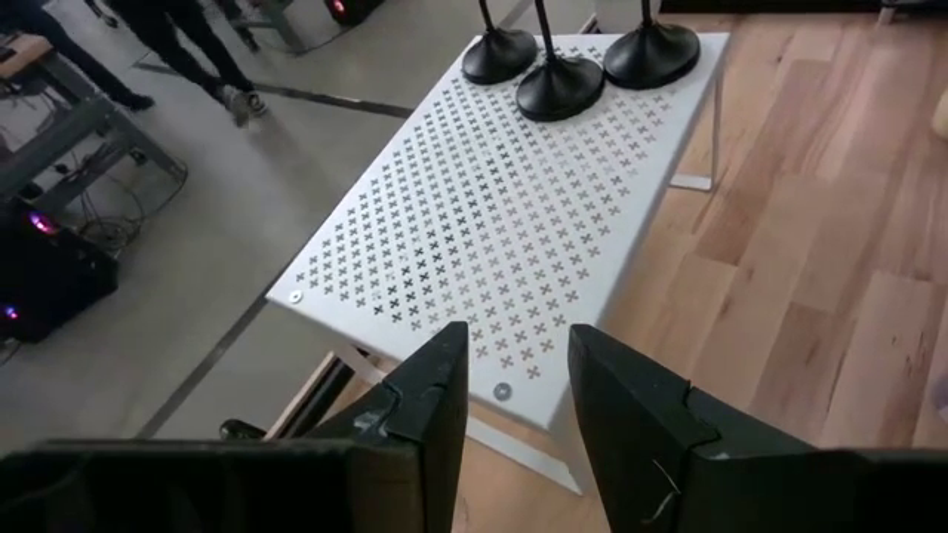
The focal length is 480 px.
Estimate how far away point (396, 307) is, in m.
0.301
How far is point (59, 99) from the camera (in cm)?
238.4
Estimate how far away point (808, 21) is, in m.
0.556
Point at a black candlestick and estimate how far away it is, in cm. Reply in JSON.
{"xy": [501, 54], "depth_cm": 40.6}
